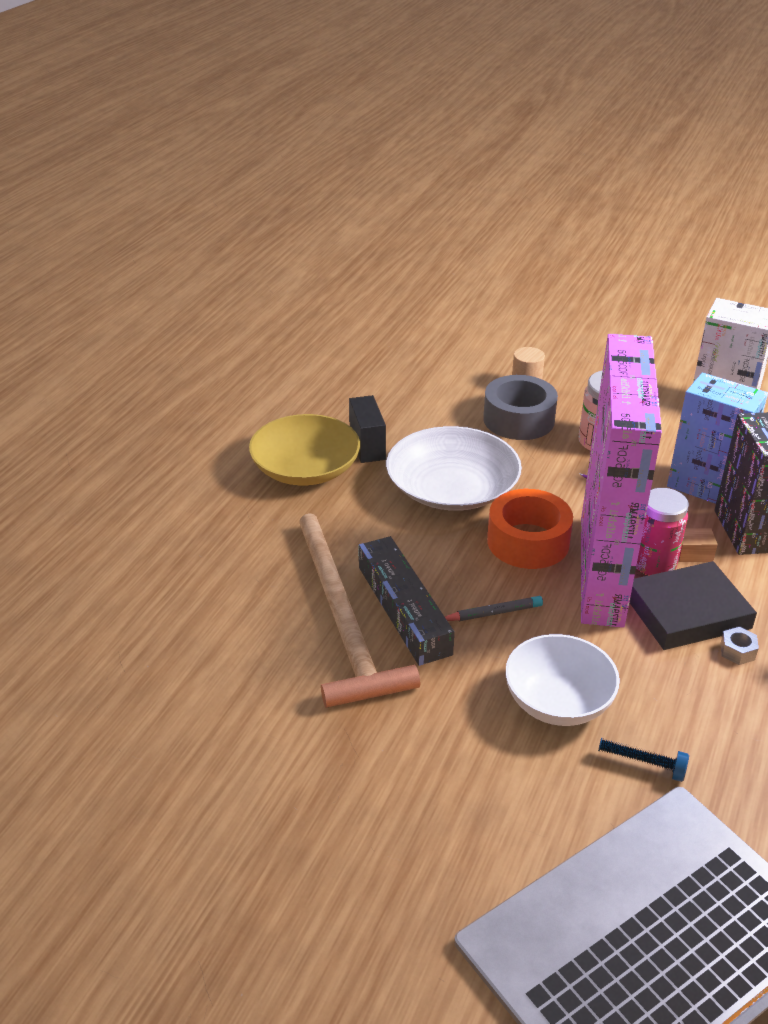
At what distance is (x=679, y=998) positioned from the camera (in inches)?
38.06

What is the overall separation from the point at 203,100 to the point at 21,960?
240.2 centimetres

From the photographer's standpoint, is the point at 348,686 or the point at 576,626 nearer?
the point at 348,686

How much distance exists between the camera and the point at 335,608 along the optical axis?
1.34 metres

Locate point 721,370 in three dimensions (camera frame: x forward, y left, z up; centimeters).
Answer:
(165.9, -50.7, 21.2)

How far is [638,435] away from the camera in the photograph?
1.18 metres

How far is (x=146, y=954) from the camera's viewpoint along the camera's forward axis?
1012 mm

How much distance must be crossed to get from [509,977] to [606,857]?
0.534ft

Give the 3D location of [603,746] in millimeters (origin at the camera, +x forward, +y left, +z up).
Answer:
(1181, -235, -251)

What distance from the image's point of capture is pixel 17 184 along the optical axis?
2441 mm

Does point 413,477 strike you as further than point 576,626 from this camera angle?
Yes

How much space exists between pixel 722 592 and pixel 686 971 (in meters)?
0.51

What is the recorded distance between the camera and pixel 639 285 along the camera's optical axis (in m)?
2.07

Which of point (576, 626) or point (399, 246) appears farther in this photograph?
point (399, 246)

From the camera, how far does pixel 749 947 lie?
1.00 m

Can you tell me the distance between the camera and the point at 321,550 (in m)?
1.42

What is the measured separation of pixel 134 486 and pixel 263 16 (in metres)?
2.50
